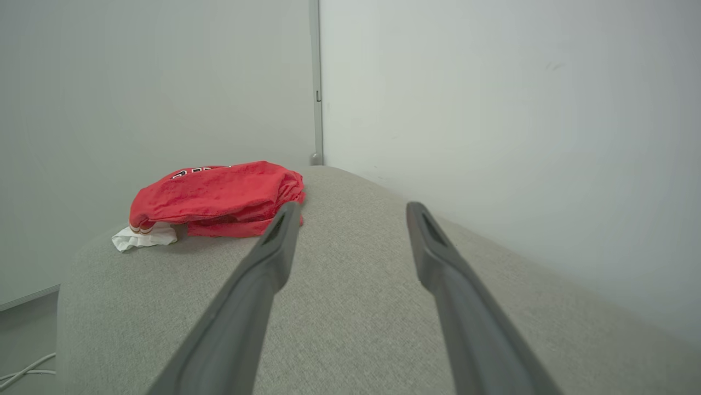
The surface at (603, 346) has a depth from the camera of 0.256 meters.
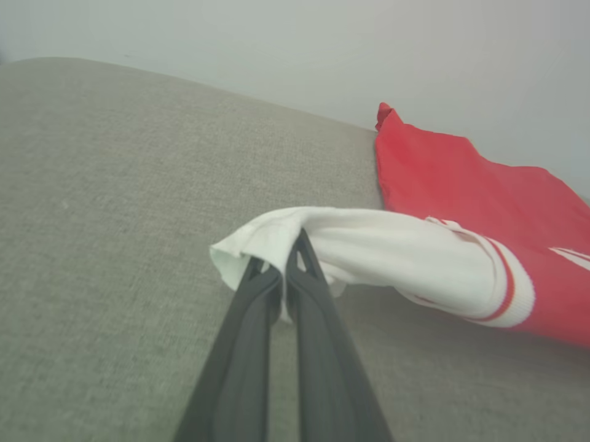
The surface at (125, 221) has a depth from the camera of 0.179 meters.
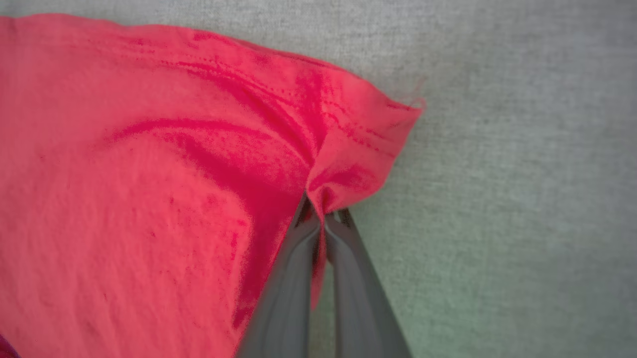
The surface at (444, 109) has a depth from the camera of 0.094 meters.
